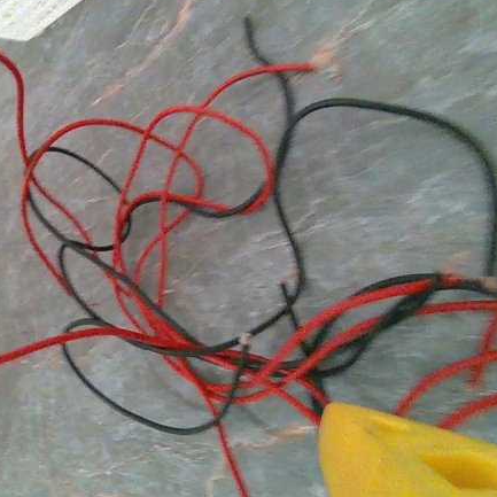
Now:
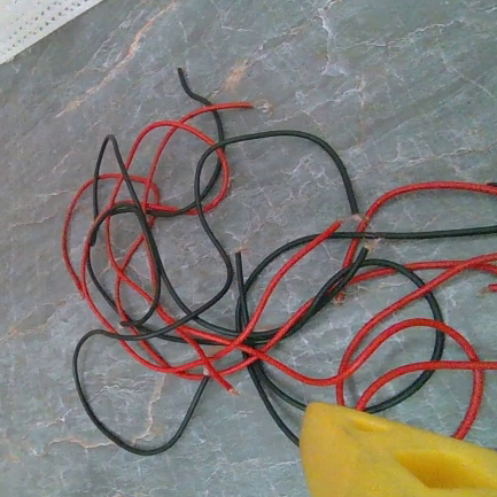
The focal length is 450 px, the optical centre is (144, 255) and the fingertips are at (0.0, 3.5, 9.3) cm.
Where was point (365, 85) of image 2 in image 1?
out of view
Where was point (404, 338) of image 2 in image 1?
out of view
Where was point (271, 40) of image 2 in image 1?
[378, 1]
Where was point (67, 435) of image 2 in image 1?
[113, 492]
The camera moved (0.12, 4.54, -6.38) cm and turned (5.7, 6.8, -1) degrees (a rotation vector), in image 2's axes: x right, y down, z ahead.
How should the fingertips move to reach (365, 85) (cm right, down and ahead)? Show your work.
In image 1: out of view, so can't triangulate
Depth ≈ 23.9 cm
Right of the camera ≈ 11.9 cm
Down from the camera ≈ -9.1 cm
From the fingertips = (right, down, depth) - fingertips = (11.9, -9.1, 23.9) - (0.0, 3.5, 9.3) = (11.9, -12.6, 14.6) cm
Between the fingers? no
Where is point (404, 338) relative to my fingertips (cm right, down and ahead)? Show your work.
In image 1: out of view, so can't triangulate
Depth ≈ 20.3 cm
Right of the camera = (x - centre x) * depth / focal length = (404 - 144) * 20.3 / 450 = 11.7 cm
Down from the camera = (y - centre y) * depth / focal length = (338 - 255) * 20.3 / 450 = 3.7 cm
From the fingertips = (right, down, depth) - fingertips = (11.7, 3.7, 20.3) - (0.0, 3.5, 9.3) = (11.7, 0.2, 11.0) cm
Between the fingers? no
